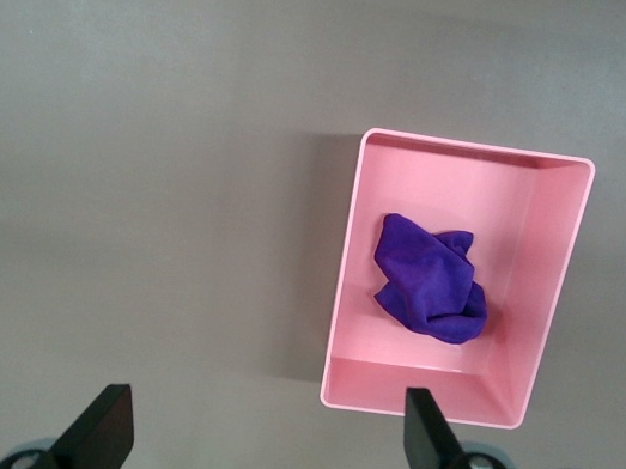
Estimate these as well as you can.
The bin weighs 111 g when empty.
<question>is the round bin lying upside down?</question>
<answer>The bin is rectangular, not round, and it's sitting with its open side up.</answer>
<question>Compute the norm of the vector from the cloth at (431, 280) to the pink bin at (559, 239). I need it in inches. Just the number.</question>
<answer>5.8</answer>
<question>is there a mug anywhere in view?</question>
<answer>No, there's no mug in view.</answer>
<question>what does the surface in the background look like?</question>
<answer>It's a plain, smooth grey surface.</answer>
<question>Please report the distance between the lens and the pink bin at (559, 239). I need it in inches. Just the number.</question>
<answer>20.1</answer>
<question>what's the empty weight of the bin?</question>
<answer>The bin weighs 111 g empty.</answer>
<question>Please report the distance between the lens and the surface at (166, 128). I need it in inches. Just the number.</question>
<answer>22.0</answer>
